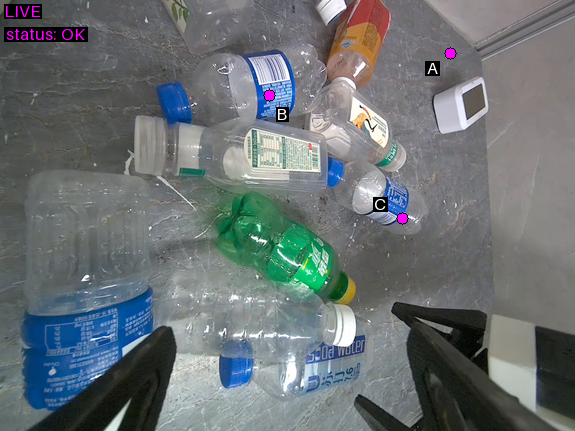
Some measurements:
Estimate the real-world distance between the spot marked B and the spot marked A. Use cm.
54.3 cm
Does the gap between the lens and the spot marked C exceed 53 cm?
no
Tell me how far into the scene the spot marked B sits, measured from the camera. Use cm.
20.9 cm
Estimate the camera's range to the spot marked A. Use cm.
51.5 cm
